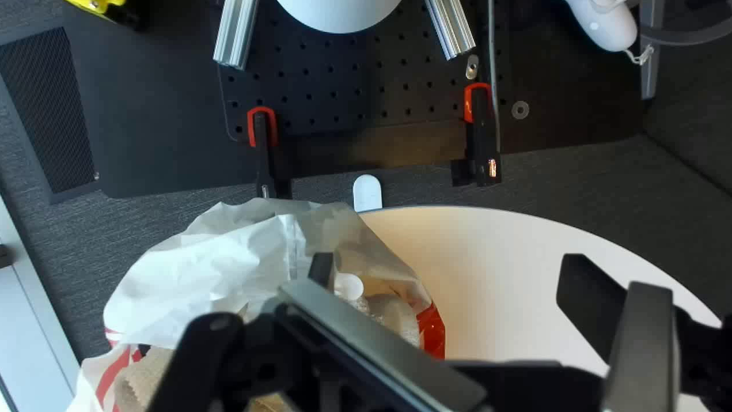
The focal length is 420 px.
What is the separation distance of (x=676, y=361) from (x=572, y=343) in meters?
0.479

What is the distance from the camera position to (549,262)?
1.600ft

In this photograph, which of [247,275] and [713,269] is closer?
[247,275]

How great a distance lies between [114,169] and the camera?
44.7cm

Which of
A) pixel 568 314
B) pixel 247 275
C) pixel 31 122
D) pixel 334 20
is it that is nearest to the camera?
pixel 568 314

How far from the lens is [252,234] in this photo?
25.7 cm

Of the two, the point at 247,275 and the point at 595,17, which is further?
the point at 595,17

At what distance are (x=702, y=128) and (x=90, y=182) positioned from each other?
5.804 feet

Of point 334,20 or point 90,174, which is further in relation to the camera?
point 90,174

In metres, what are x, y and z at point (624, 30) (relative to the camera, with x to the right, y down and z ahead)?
(0.259, -0.176, 0.425)

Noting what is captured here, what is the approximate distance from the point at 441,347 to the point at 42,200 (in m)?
1.275

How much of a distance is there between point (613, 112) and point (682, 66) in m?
1.028

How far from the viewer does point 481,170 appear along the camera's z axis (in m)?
0.436

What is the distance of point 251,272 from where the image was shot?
25.6cm

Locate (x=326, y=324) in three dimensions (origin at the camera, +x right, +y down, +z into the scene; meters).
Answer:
(-0.009, 0.028, 0.099)

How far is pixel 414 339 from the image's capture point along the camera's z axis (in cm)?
36.8

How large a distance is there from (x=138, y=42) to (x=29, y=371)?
1.314 m

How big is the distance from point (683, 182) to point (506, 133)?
112.8cm

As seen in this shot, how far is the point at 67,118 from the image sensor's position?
1161 mm

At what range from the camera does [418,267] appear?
1.577ft

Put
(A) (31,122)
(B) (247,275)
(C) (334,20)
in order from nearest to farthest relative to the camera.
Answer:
(B) (247,275), (C) (334,20), (A) (31,122)

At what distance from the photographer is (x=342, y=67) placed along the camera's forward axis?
17.31 inches

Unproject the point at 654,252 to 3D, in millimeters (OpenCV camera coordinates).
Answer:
(879, 141, 1283)
